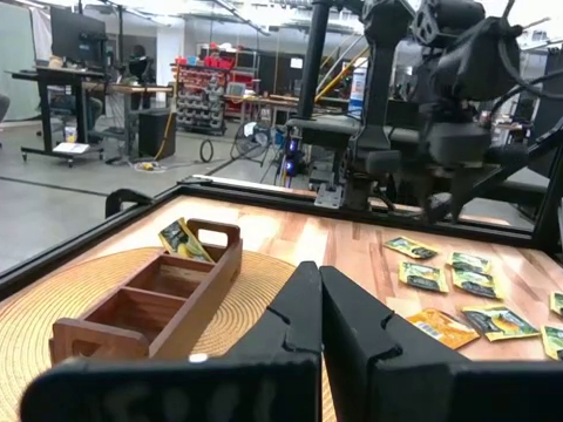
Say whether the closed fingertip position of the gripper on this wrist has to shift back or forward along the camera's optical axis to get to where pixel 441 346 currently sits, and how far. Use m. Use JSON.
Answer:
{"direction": "back", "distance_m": 0.047}

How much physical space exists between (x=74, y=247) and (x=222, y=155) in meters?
3.749

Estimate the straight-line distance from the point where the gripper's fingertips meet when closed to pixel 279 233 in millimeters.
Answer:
518

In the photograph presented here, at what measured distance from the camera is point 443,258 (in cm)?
60.4

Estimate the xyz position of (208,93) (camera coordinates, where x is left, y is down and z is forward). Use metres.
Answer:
(0.857, -1.380, 4.471)

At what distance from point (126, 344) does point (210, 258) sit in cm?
20.0

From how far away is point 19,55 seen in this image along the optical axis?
4189mm

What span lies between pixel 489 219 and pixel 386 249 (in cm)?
29.1

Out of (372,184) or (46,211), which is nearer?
(372,184)

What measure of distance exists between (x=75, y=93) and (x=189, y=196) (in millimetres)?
3512

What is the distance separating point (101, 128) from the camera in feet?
12.898

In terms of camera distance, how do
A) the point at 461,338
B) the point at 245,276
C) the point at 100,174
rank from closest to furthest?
the point at 461,338
the point at 245,276
the point at 100,174

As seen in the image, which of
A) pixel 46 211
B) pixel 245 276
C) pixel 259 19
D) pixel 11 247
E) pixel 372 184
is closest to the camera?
pixel 245 276

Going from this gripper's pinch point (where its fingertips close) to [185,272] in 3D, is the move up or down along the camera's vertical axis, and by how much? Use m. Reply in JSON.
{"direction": "down", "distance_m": 0.050}

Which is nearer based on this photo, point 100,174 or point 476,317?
point 476,317

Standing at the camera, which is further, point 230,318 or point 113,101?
point 113,101

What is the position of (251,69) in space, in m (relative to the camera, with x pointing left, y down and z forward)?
(0.346, -1.638, 4.419)

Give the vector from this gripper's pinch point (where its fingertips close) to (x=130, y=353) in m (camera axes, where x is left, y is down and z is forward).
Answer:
(0.125, 0.087, 0.176)

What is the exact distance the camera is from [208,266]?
1.397ft

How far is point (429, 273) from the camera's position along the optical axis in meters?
0.552

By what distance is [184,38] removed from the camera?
176.01 inches

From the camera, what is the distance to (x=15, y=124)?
433.1cm

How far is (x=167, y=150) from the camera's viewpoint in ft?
13.038

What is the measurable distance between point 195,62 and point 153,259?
4.448 m

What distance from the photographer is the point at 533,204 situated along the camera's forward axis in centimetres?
73.0

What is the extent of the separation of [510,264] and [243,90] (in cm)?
411.7

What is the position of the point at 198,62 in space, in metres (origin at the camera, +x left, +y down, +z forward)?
(0.948, -1.703, 4.379)
